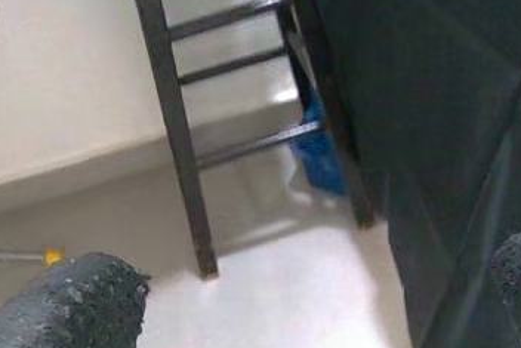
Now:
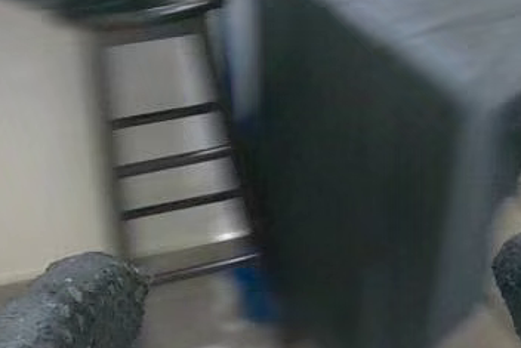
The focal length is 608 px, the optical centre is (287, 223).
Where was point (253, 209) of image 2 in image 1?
[325, 69]
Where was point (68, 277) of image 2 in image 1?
on the gripper
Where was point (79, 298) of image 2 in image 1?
on the gripper
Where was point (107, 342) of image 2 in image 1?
on the gripper
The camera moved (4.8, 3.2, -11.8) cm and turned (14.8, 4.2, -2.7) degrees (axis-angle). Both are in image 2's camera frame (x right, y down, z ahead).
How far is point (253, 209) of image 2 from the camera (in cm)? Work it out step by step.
In image 1: (325, 69)
Lens distortion: small
Corrected for the turn = (325, 69) rotated by (-14.8, -4.2, 2.7) degrees = (283, 230)
Shift in x = 283 - 253 = 30 px
Pixels from centre = 283 - 287 = -4 px
Depth = (focal length * move right - pixels from centre * move ahead) / shift = (608 * 4.8 - (-4) * (-11.8)) / 30 = (2918.4 - 47.2) / 30 = 2871.2 / 30 = 95.7 cm
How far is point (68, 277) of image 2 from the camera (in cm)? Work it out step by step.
In image 1: it moves with the camera, so can't triangulate
Depth ≈ 8.4 cm
